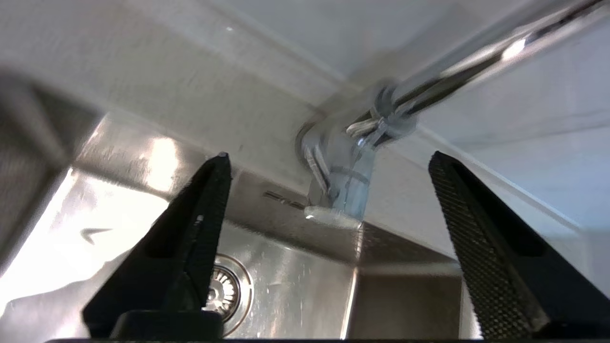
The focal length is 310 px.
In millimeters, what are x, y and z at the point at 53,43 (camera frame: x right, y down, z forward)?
(-182, -100, 223)

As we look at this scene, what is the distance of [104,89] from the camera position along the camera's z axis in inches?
9.25

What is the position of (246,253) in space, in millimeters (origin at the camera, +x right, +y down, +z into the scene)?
(-84, 112, 461)

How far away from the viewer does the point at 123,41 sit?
249 millimetres

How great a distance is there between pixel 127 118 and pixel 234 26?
0.372 ft

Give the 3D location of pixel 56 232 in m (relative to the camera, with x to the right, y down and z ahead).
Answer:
(-0.288, 0.063, 0.361)

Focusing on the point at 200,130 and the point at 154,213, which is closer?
the point at 200,130

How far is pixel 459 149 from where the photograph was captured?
1.175ft

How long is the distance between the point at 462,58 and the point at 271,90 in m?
0.19

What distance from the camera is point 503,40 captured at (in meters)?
0.14

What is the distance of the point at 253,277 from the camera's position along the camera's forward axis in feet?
1.51

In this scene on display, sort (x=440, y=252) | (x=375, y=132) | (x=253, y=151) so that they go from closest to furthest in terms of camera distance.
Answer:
(x=375, y=132) → (x=253, y=151) → (x=440, y=252)

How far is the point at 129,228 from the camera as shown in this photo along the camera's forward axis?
401 mm

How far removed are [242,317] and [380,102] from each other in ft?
1.23

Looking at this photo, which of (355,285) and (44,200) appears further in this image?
(355,285)

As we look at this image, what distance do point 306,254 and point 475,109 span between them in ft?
1.07

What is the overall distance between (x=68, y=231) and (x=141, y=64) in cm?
24.3

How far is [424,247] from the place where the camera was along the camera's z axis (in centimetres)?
39.8

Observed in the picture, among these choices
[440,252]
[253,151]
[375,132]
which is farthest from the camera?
[440,252]

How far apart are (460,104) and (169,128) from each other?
0.27m

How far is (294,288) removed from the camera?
0.49 m

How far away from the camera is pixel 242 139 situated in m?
0.29
